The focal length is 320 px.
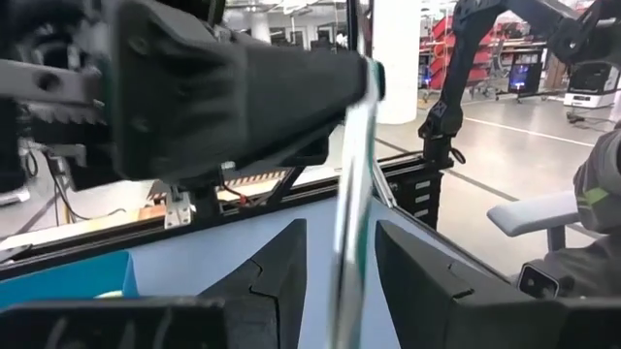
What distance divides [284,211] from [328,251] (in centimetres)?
17.3

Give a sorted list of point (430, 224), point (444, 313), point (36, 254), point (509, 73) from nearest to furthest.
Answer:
1. point (444, 313)
2. point (36, 254)
3. point (430, 224)
4. point (509, 73)

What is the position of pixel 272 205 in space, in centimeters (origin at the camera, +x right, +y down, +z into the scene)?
(-8.9, 6.0, 68.3)

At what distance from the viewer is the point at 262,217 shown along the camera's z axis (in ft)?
2.171

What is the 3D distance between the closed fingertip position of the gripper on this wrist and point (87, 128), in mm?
97

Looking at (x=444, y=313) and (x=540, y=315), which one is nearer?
(x=540, y=315)

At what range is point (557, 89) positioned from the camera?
16.299 ft

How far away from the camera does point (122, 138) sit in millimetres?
99

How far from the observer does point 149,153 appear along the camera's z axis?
10.6 cm

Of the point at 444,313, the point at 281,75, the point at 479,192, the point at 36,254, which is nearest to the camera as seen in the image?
the point at 444,313

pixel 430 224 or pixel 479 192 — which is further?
pixel 479 192

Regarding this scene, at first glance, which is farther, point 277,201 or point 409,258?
point 277,201

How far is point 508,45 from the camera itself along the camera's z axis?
4905mm

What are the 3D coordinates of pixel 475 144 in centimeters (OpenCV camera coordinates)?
(185.8, -37.2, 357.3)

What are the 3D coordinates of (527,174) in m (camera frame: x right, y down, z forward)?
(1.881, -0.022, 2.737)

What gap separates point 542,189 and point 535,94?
11.594 feet

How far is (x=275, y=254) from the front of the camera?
3.01 inches

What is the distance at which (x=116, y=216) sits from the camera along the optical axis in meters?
0.686

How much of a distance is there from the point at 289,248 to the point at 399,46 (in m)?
4.326

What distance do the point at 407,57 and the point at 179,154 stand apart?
433.4 centimetres

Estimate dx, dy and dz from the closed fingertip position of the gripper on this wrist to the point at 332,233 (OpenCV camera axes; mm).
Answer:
(25, 85, 480)

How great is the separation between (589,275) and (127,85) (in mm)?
499

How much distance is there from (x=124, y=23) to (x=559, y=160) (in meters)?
3.771

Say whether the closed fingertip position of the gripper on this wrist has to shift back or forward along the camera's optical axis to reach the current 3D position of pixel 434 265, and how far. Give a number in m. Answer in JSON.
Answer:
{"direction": "back", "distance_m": 0.038}

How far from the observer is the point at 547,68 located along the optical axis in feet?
16.080

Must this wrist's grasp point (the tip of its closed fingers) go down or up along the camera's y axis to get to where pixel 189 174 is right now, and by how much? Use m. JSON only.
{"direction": "up", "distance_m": 0.020}

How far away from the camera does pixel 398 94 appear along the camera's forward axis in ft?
13.559
